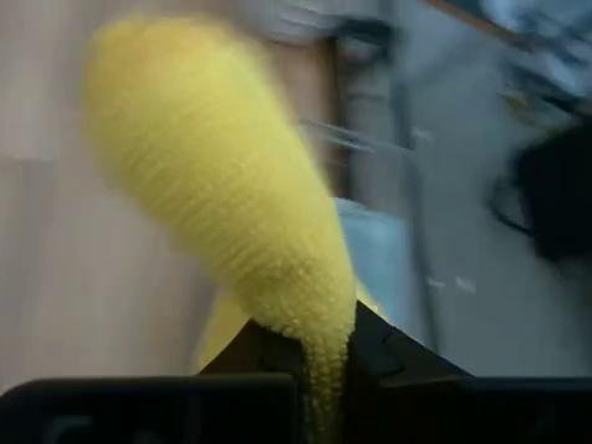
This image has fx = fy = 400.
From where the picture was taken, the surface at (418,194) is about 1789 millimeters away.
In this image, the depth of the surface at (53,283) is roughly 251 millimeters.
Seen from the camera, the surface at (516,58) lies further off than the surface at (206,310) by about 2362 millimeters.
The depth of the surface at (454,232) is 1834 millimeters.
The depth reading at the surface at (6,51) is 278 millimeters.
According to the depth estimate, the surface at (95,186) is 282 millimeters from the camera.
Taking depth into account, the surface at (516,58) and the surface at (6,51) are 3038 millimeters apart.
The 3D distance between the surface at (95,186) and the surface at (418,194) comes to 1656 millimeters.
